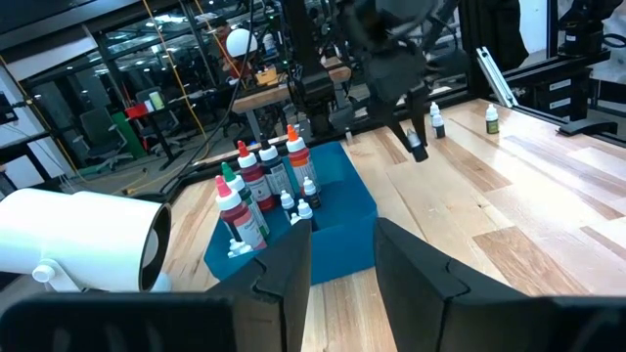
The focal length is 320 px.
The red bottle at (252,174) lies at roughly 0.478 meters from the camera.
Distance from the fingertips to the pink-labelled bottle at (242,224): 0.287 meters.
Measured left/right from the fingertips, the red bottle at (252,174) sits 0.106 meters left.
